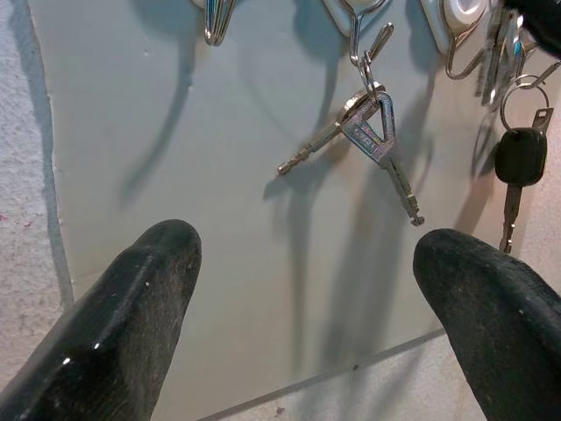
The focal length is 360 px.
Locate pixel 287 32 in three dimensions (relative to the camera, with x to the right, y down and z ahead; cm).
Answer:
(0.1, -6.9, 13.7)

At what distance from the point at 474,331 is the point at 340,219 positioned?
104 mm

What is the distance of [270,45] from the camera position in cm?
13.6

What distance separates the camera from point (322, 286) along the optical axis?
185 millimetres

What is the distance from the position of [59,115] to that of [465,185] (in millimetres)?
210

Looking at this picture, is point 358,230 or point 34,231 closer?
point 34,231

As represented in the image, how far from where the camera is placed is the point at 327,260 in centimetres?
18.1

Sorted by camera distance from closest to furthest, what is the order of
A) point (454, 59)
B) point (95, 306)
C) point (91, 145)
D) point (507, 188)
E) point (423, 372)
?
point (95, 306), point (91, 145), point (454, 59), point (507, 188), point (423, 372)

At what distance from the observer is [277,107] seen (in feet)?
0.473

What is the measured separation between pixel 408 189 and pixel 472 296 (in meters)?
0.085

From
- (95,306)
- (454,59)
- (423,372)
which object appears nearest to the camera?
(95,306)

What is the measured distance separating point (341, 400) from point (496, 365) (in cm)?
17.9

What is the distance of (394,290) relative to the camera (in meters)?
0.214

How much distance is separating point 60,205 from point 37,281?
29 millimetres

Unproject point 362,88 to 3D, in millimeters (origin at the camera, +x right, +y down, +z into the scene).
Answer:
(35, -54, 159)

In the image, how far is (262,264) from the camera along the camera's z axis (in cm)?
16.3

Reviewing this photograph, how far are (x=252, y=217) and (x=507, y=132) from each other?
6.53 inches

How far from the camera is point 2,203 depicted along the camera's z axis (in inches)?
4.45

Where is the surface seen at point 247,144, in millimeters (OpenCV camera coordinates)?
(-14, -26, 143)

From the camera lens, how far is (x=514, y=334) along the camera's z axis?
0.213 ft

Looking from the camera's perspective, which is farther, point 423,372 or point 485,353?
point 423,372

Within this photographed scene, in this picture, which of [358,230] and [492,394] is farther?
[358,230]

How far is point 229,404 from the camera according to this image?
0.180 m
